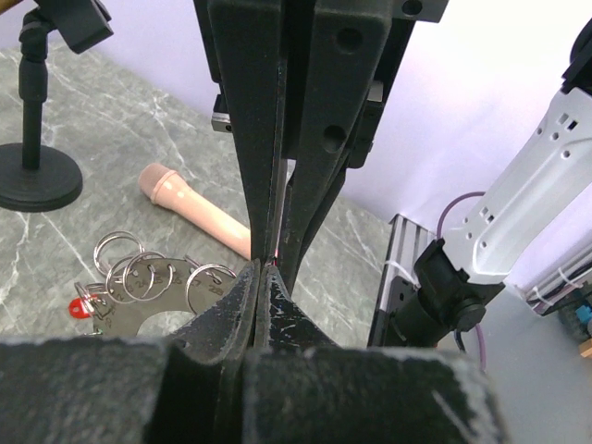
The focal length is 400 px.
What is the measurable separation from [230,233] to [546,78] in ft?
1.654

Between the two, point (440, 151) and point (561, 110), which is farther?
point (440, 151)

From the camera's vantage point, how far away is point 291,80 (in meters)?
0.127

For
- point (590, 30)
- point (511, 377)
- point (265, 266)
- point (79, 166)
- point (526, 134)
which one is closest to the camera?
point (265, 266)

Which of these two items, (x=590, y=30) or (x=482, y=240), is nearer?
(x=590, y=30)

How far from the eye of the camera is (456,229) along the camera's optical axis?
0.442 meters

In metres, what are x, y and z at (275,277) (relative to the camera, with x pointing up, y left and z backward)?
(-0.017, 0.007, -0.126)

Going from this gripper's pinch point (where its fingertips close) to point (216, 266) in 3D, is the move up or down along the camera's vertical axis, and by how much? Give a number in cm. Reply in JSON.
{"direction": "down", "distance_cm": 3.3}

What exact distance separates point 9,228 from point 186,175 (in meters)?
0.245

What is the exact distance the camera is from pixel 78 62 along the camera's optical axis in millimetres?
691

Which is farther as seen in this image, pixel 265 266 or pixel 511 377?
pixel 511 377

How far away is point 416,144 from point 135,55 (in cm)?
56.2

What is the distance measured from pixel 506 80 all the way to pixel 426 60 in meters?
0.120

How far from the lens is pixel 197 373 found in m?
0.041

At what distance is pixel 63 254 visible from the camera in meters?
0.403

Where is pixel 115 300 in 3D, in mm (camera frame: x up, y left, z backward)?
(-78, 181, -390)

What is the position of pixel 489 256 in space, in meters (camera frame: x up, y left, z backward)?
(-0.035, -0.195, -0.409)

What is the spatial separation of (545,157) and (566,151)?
16mm

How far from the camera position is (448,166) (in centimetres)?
69.9

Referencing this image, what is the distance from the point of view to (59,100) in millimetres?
588

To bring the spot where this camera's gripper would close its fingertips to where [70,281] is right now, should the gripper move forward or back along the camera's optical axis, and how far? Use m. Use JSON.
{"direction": "forward", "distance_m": 0.237}

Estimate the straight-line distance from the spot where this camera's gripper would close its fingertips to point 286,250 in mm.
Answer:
13

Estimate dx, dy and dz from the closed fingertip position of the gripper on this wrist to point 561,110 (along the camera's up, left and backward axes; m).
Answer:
(0.112, -0.235, -0.193)

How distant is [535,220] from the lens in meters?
0.382

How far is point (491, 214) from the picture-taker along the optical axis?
1.321 feet

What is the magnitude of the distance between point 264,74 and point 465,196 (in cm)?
67.3

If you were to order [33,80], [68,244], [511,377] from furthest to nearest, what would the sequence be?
[511,377]
[68,244]
[33,80]
